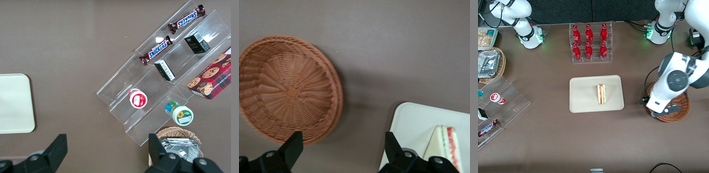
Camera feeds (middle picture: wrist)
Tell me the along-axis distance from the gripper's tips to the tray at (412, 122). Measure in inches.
Approximately 8.6 in.
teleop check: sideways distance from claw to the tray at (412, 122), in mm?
Looks like 174 mm to the right.
